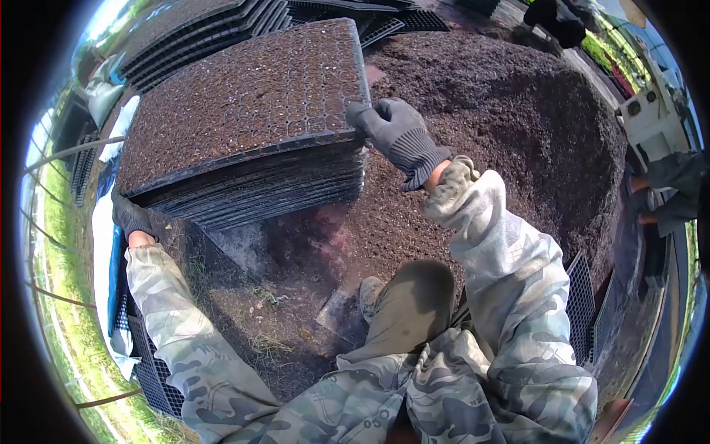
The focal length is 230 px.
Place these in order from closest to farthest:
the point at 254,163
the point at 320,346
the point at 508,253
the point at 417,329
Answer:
the point at 508,253 < the point at 254,163 < the point at 417,329 < the point at 320,346

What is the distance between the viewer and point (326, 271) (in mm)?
697

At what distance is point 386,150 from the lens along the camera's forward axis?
0.795 feet

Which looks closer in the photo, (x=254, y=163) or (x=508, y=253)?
(x=508, y=253)

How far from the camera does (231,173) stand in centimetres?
30.8

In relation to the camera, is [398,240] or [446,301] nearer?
[446,301]

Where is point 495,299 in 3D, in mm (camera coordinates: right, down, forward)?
(157, 95, 240)

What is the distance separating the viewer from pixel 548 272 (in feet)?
0.579

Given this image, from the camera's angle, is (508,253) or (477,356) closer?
(508,253)

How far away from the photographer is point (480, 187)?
20.6 cm

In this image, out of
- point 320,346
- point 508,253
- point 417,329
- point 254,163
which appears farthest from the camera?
point 320,346

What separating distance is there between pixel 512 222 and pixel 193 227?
98.0cm

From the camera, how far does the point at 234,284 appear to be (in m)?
0.692

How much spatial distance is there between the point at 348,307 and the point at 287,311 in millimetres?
207

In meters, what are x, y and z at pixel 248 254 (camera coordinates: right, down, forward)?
(-0.413, 0.105, 0.701)

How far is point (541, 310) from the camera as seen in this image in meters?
0.170

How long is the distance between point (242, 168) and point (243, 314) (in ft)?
1.983

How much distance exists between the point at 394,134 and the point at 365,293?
51.7 centimetres

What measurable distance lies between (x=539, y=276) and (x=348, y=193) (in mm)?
563

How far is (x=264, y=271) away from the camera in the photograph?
695mm

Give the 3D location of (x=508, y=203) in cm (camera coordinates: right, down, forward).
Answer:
(50.5, -7.1, 70.6)

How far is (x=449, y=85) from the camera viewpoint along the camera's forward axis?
0.667 meters

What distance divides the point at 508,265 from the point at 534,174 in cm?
70.1
